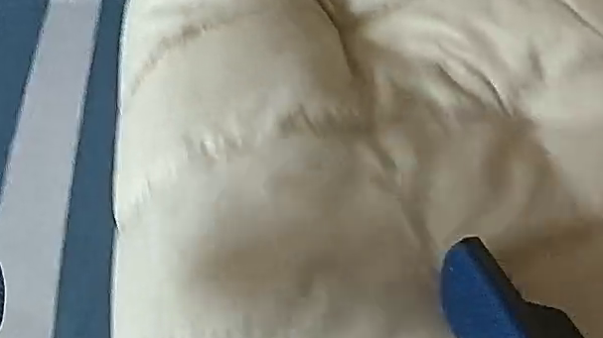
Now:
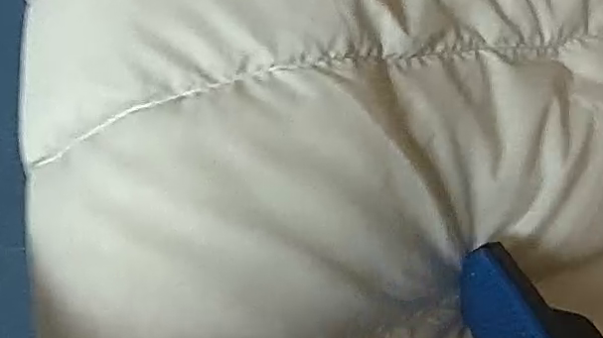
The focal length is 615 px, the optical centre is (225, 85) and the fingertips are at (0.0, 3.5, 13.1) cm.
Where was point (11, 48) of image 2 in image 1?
[110, 148]
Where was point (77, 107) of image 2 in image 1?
[147, 178]
